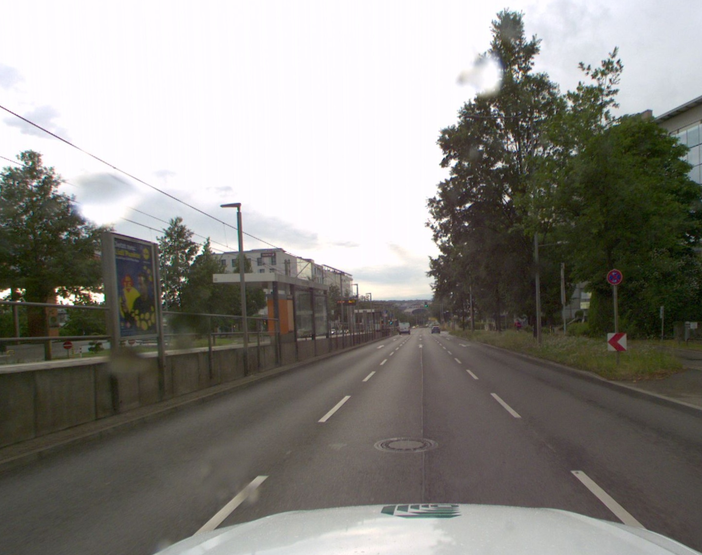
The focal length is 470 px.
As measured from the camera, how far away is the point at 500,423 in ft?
23.1

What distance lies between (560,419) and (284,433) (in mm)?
4386

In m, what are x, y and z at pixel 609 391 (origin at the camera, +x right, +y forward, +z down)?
(5.81, 9.78, 2.51)

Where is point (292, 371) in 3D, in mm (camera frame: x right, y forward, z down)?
(-2003, 17339, 3376)

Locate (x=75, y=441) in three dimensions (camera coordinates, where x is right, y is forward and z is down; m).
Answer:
(-3.69, 6.86, 2.24)

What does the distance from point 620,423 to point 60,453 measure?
7748mm

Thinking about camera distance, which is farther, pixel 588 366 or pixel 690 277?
pixel 690 277

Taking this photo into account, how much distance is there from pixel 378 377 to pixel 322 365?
573cm

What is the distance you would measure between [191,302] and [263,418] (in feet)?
159

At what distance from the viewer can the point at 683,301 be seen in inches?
924

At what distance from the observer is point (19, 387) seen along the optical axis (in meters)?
6.86

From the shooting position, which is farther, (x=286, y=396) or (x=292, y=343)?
(x=292, y=343)

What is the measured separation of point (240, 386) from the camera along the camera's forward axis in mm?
12722

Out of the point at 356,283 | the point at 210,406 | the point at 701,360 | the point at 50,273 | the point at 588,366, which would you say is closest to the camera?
the point at 210,406

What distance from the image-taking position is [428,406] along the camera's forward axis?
903 centimetres

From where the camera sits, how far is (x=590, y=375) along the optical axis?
12.6 metres

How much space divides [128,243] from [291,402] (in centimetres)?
428

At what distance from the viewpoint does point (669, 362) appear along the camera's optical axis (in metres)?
12.9

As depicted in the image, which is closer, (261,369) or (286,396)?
(286,396)

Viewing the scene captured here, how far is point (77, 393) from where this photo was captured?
7.86 metres

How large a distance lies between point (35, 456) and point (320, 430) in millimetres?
3489

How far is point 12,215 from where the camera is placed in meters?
32.9

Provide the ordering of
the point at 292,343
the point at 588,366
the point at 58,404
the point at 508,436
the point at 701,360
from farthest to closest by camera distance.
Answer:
the point at 292,343 → the point at 701,360 → the point at 588,366 → the point at 58,404 → the point at 508,436
